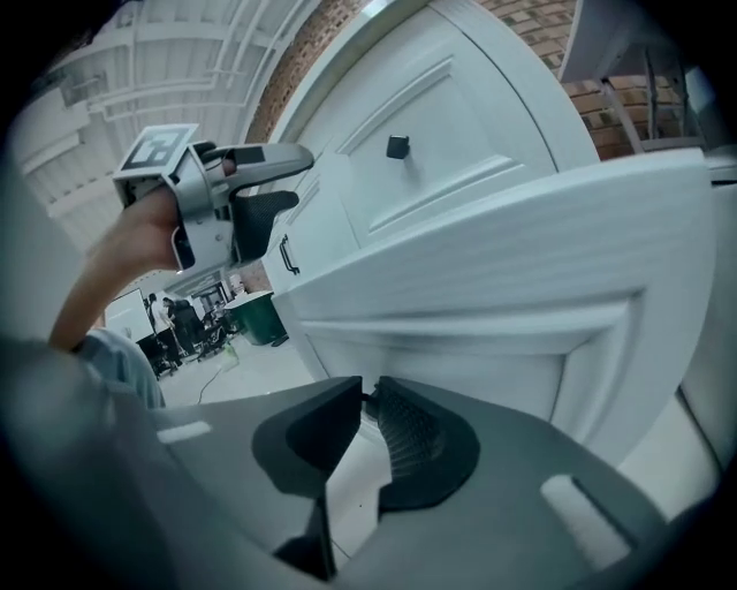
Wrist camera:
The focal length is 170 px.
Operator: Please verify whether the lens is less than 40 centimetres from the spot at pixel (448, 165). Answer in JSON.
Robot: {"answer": true}
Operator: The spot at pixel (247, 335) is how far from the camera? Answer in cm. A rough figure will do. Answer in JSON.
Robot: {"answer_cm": 170}
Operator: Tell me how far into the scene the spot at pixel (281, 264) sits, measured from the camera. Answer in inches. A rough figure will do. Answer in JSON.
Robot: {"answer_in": 22}
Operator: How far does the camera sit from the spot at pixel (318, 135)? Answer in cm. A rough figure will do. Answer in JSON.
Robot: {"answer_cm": 26}
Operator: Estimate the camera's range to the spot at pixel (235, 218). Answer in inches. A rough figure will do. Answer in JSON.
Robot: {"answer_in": 7}
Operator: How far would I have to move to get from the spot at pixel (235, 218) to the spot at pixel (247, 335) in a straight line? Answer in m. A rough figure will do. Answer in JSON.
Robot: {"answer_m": 2.06}
